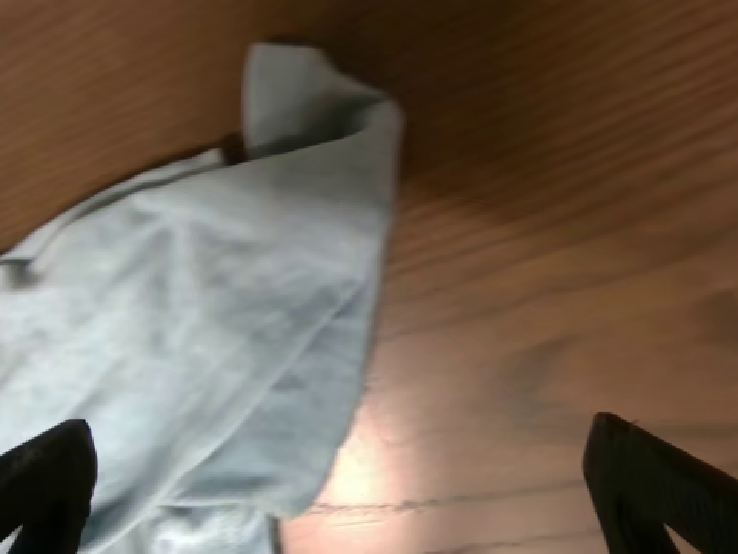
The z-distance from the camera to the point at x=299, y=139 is 18.0 cm.
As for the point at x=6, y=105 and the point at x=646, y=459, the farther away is the point at x=6, y=105.
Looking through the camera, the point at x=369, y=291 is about 18.6 cm away.
